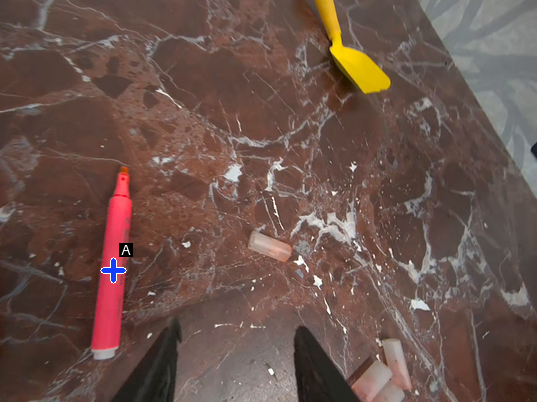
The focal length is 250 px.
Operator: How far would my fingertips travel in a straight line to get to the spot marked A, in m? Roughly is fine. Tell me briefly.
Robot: About 0.11 m from the spot marked A.
